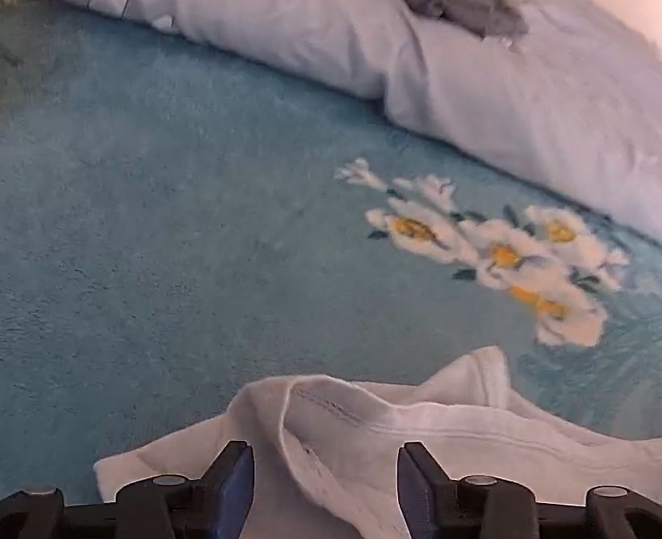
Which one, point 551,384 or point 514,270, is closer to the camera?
point 551,384

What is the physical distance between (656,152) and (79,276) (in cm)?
50.2

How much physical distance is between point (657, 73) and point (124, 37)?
83.8 centimetres

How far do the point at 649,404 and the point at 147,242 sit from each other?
289 millimetres

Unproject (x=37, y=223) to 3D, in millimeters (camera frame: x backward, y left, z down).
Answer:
(-228, 123, -21)

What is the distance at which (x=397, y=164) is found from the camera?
0.380m

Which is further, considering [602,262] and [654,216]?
[654,216]

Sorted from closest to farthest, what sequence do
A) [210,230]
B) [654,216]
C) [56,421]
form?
1. [56,421]
2. [210,230]
3. [654,216]

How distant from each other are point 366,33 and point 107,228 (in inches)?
8.60

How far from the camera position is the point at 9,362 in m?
0.180

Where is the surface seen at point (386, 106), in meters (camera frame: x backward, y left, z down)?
(-0.395, -0.037, -0.111)

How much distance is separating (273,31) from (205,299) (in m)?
0.202

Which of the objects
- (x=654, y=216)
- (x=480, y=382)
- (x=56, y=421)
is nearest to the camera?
(x=56, y=421)

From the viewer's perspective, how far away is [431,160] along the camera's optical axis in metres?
0.402

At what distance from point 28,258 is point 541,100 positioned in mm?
366

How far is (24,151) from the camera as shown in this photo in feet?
0.830

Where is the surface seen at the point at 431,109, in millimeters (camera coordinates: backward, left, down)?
(-396, -68, -110)

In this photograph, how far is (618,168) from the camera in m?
0.433

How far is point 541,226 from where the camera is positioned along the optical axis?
1.313 feet

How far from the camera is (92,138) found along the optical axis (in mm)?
278

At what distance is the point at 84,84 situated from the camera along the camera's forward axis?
0.306 m

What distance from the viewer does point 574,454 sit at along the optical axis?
0.223m
